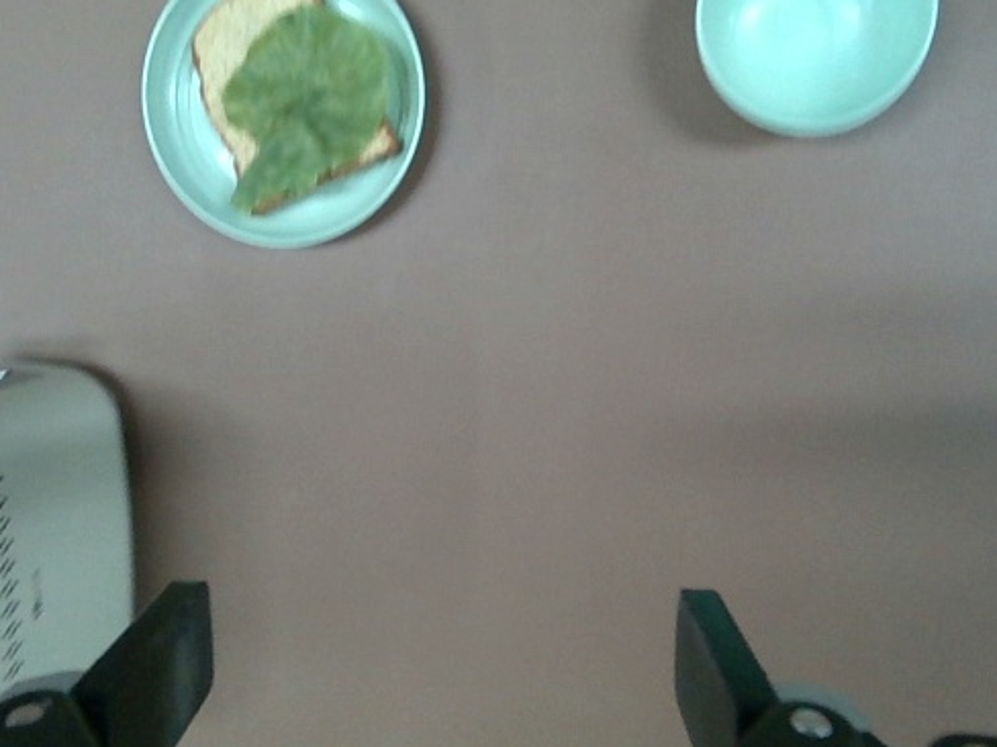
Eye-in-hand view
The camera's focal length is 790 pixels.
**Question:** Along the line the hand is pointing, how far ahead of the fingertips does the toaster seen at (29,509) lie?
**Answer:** 0.320 metres.

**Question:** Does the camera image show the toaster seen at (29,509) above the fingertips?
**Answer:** Yes.

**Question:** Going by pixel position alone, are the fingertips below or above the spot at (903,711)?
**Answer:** Above.

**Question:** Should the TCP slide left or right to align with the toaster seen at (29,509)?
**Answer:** Left.

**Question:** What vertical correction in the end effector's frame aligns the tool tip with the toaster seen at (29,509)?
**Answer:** 0.076 metres down.

